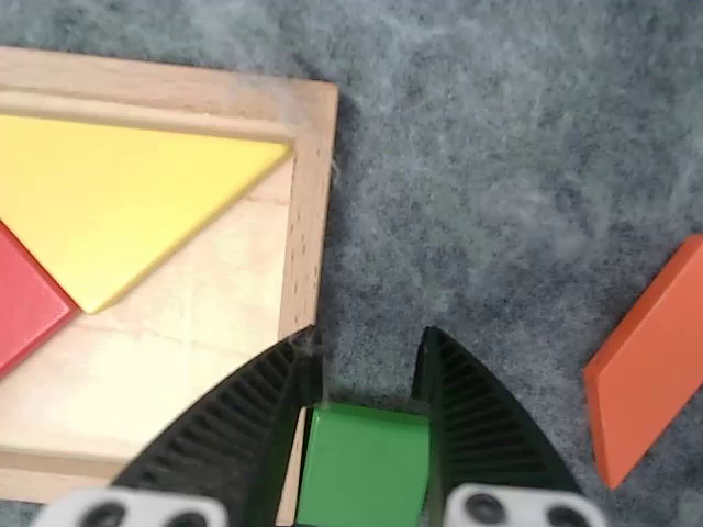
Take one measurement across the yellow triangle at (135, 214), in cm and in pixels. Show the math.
Real span ≈ 4.3 cm
Edges: (128, 289), (145, 128)
Span in the image = √((145 - 128)² + (289 - 128)²) = 162 px
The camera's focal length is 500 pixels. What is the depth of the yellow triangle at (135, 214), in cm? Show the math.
Depth = focal length · real span / span in the image = 500 · 4.3 / 162 = 13.3 cm
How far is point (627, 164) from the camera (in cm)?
13.5
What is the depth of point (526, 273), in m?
0.14
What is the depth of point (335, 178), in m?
0.14
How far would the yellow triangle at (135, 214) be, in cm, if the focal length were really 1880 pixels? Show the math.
Depth = focal length · real span / span in the image = 1880 · 4.3 / 162 = 49.9 cm
